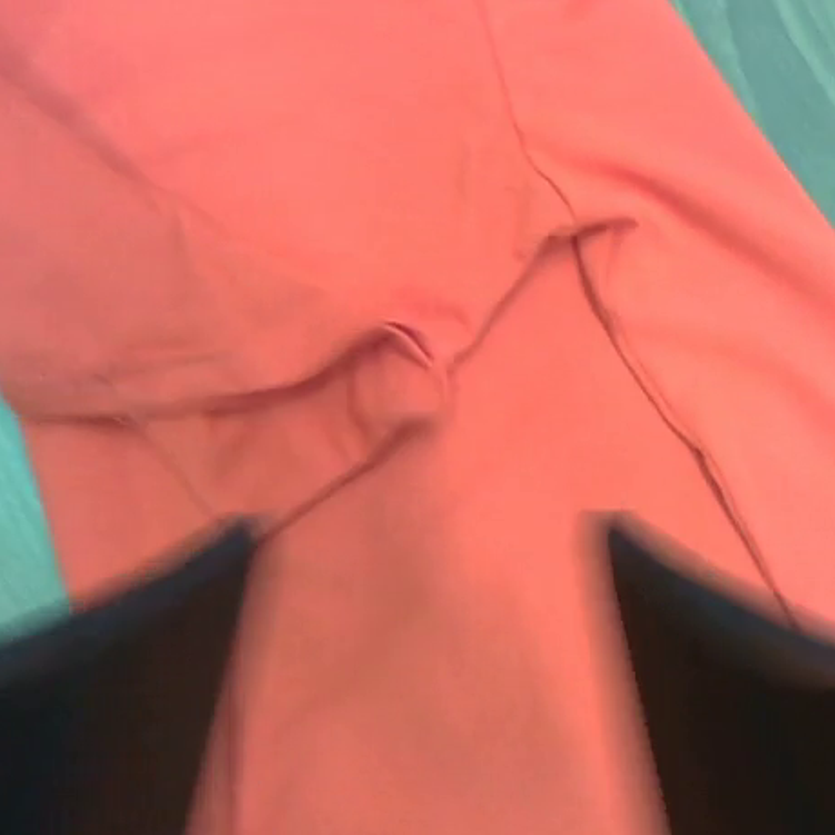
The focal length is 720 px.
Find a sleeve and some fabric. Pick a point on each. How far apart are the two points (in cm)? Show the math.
Sleeve: at (746, 322), depth ~ 25.4 cm
Fabric: at (436, 278), depth ~ 23.7 cm
Difference across the image ~ 11.1 cm
Depth difference = 25.4 - 23.7 = 1.7 cm
Distance = sqrt(difference across the image**2 + depth difference**2) = sqrt(11.1**2 + 1.7**2) = 11.2 cm
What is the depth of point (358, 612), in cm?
23.0
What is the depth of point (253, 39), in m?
0.232
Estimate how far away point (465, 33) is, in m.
0.242
